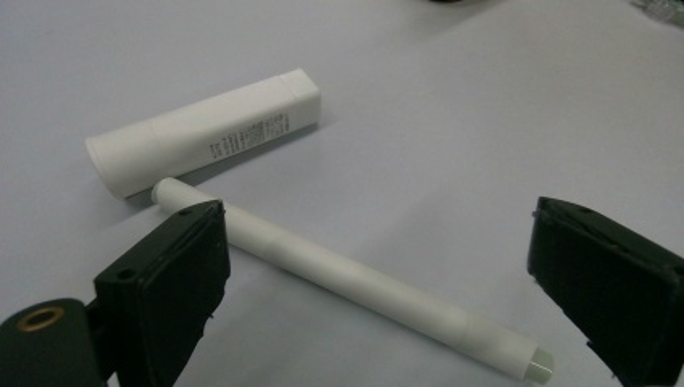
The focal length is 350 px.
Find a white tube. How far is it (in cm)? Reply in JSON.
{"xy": [155, 149], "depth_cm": 12.6}
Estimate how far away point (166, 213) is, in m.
0.136
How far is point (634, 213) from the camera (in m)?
0.152
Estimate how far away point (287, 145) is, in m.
0.158
